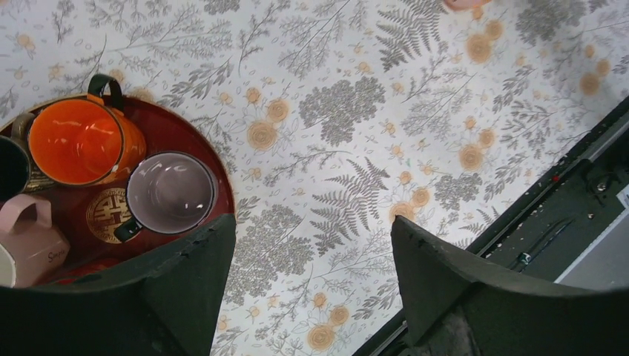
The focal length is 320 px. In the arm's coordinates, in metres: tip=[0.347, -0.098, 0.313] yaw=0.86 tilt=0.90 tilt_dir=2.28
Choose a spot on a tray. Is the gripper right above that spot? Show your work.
Tray: at (90, 211)
Spot straight below the gripper: (273, 197)
Error right in the picture ≈ -0.231 m
Error up in the picture ≈ -0.017 m
Picture right, in the arm's axes = (cos(yaw), sin(yaw)) = (cos(0.86), sin(0.86)) = (0.652, 0.758)
Picture up, in the arm's axes = (-sin(yaw), cos(yaw)) = (-0.758, 0.652)
Move = error right × picture right + error up × picture up = -0.231 × (0.652, 0.758) + (-0.017) × (-0.758, 0.652) = (-0.138, -0.186) m
Target = tip + move = (0.347, -0.098) + (-0.138, -0.186) = (0.209, -0.284) m
Length of the move = √((-0.138)² + (-0.186)²) = 0.232 m
Lined up (within 0.02 m)? 0.232 ≥ 0.02, so no
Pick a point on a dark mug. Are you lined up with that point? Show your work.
Dark mug: at (22, 178)
Spot straight below the gripper: (273, 197)
Error right in the picture ≈ -0.251 m
Error up in the picture ≈ 0.024 m
Picture right, in the arm's axes = (cos(yaw), sin(yaw)) = (cos(0.86), sin(0.86)) = (0.652, 0.758)
Picture up, in the arm's axes = (-sin(yaw), cos(yaw)) = (-0.758, 0.652)
Move = error right × picture right + error up × picture up = -0.251 × (0.652, 0.758) + 0.024 × (-0.758, 0.652) = (-0.182, -0.175) m
Target = tip + move = (0.347, -0.098) + (-0.182, -0.175) = (0.165, -0.273) m
Length of the move = √((-0.182)² + (-0.175)²) = 0.252 m
Lined up (within 0.02 m)? 0.252 ≥ 0.02, so no
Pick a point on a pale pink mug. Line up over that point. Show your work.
Pale pink mug: at (33, 244)
Spot straight below the gripper: (273, 197)
Error right in the picture ≈ -0.247 m
Error up in the picture ≈ -0.044 m
Picture right, in the arm's axes = (cos(yaw), sin(yaw)) = (cos(0.86), sin(0.86)) = (0.652, 0.758)
Picture up, in the arm's axes = (-sin(yaw), cos(yaw)) = (-0.758, 0.652)
Move = error right × picture right + error up × picture up = -0.247 × (0.652, 0.758) + (-0.044) × (-0.758, 0.652) = (-0.128, -0.216) m
Target = tip + move = (0.347, -0.098) + (-0.128, -0.216) = (0.219, -0.314) m
Length of the move = √((-0.128)² + (-0.216)²) = 0.251 m
Lined up to begin with (within 0.02 m)? 0.251 ≥ 0.02, so no
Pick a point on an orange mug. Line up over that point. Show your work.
Orange mug: at (86, 141)
Spot straight below the gripper: (273, 197)
Error right in the picture ≈ -0.232 m
Error up in the picture ≈ 0.071 m
Picture right, in the arm's axes = (cos(yaw), sin(yaw)) = (cos(0.86), sin(0.86)) = (0.652, 0.758)
Picture up, in the arm's axes = (-sin(yaw), cos(yaw)) = (-0.758, 0.652)
Move = error right × picture right + error up × picture up = -0.232 × (0.652, 0.758) + 0.071 × (-0.758, 0.652) = (-0.205, -0.130) m
Target = tip + move = (0.347, -0.098) + (-0.205, -0.130) = (0.142, -0.228) m
Length of the move = √((-0.205)² + (-0.130)²) = 0.243 m
Lined up to begin with (within 0.02 m)? 0.243 ≥ 0.02, so no
